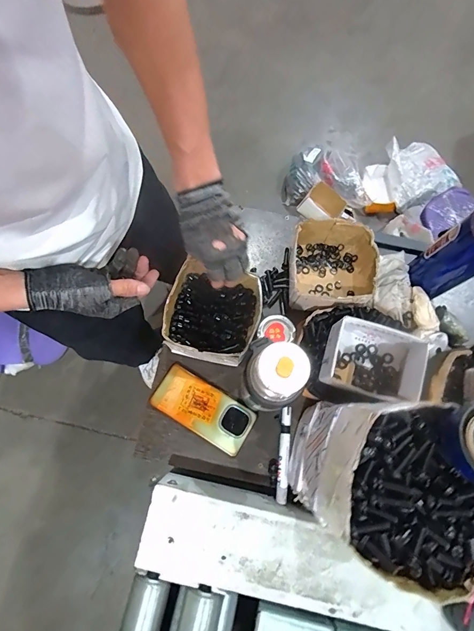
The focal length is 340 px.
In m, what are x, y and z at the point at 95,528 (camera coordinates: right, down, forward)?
(-0.462, 0.696, 1.092)

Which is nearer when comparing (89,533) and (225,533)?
(225,533)

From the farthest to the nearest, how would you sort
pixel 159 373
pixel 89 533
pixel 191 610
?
pixel 89 533 > pixel 159 373 > pixel 191 610

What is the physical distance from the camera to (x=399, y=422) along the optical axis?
1.052 ft

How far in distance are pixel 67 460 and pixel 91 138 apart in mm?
1159

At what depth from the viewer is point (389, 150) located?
1.379 m

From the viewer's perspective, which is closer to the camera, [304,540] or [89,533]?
[304,540]

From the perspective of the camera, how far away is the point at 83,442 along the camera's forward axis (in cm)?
120.3

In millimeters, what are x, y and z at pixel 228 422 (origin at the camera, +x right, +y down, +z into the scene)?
(-14, 170, 533)

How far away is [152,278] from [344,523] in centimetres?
37.7

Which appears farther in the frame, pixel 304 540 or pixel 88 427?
pixel 88 427

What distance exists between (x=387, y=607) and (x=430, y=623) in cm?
5.3

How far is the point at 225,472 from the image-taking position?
52.4 centimetres

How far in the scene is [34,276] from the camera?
41.0 centimetres

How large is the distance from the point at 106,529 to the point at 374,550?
1090 mm

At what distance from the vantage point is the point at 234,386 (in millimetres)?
565

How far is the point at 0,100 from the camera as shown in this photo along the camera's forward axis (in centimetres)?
24.8

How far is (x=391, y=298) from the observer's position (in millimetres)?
577

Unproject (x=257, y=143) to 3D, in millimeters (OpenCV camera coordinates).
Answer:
(95, -784, 1539)

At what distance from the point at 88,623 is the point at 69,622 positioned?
56mm

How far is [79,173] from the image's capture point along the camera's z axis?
1.158 ft

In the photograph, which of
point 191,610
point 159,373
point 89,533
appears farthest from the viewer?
point 89,533

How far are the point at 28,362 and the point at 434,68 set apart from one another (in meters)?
2.119
